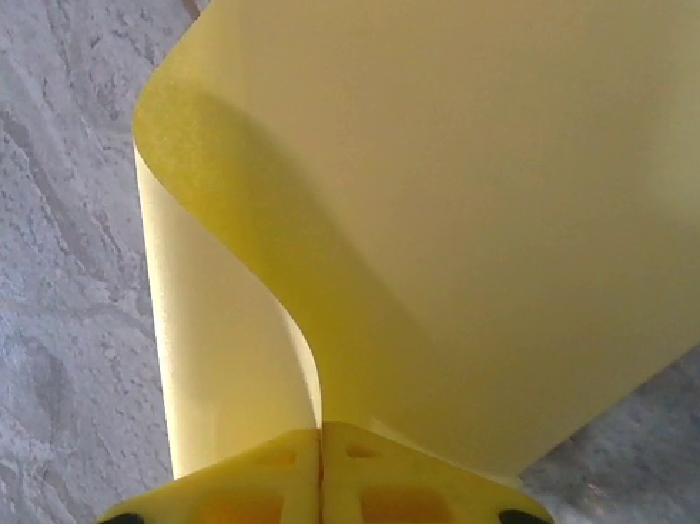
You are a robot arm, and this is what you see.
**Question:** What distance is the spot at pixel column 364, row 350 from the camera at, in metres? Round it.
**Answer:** That's 0.09 m.

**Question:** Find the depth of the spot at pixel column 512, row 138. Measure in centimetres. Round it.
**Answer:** Roughly 7 cm.

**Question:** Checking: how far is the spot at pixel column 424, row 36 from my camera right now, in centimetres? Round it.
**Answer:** About 8 cm from the camera.

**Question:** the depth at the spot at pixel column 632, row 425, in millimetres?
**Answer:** Somewhere near 91 mm.

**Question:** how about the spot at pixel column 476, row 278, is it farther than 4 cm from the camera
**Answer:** Yes

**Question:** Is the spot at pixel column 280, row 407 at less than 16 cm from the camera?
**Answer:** Yes

